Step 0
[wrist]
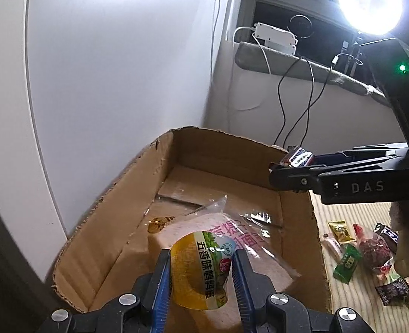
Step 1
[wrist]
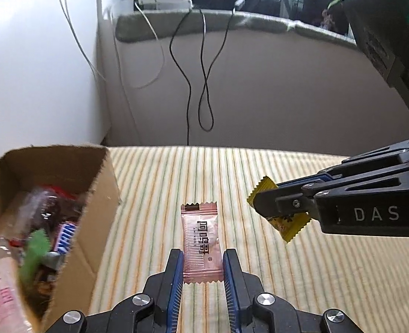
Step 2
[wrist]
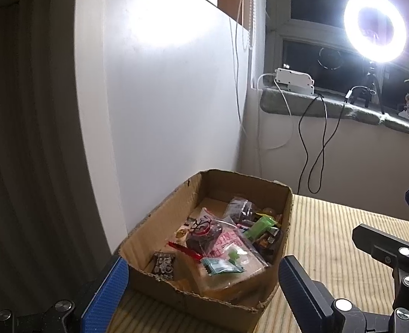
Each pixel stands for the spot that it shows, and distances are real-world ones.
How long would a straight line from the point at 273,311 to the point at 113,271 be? It's about 21.6 cm.
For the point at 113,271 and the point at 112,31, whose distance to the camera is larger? The farther one is the point at 112,31.
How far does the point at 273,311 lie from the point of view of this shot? Approximately 22.1 cm.
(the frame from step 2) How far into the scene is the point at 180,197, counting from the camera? The camera is 36.1 cm from the point at 180,197.
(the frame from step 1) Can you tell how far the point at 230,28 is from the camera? I'd estimate 47.4 cm.
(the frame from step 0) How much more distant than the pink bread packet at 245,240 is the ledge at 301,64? About 40.0 cm.
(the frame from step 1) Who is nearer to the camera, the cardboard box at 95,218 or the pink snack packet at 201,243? I'd say the pink snack packet.
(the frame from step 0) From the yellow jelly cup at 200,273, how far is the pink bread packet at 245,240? That's roughly 7.7 cm.
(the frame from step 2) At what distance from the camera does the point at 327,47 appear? About 116.9 cm from the camera.
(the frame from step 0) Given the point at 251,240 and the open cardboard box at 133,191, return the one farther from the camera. The open cardboard box at 133,191 is farther.
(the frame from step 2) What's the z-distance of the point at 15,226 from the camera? 19.7 cm, roughly.
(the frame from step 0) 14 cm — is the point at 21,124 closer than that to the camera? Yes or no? yes
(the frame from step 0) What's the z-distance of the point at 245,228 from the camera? Somewhere near 17.9 cm.
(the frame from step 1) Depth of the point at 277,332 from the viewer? About 5.6 cm.
